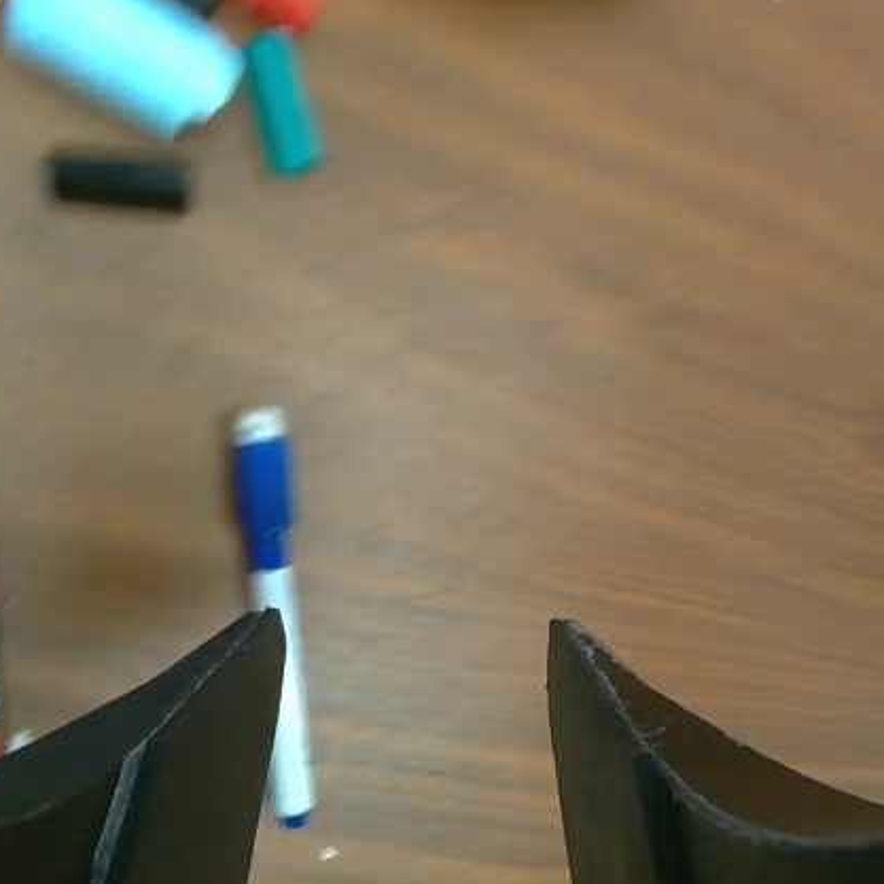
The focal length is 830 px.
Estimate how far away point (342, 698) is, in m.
0.228
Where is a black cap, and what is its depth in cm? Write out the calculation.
Position in the image: (85, 177)
Endpoints: (50, 174), (187, 186)
Apparent size = sqrt((187 - 50)**2 + (186 - 174)**2) = 138 px
Real size ~ 2.9 cm
Distance = focal length * real size / apparent size = 830 * 2.9 / 138 = 17.4 cm
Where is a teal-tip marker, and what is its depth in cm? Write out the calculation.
Position in the image: (291, 138)
Endpoints: (257, 110), (308, 95)
Apparent size = sqrt((308 - 257)**2 + (110 - 95)**2) = 53 px
Real size ~ 1.3 cm
Distance = focal length * real size / apparent size = 830 * 1.3 / 53 = 20.4 cm
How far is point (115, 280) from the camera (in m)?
0.193
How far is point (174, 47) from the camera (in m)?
0.176
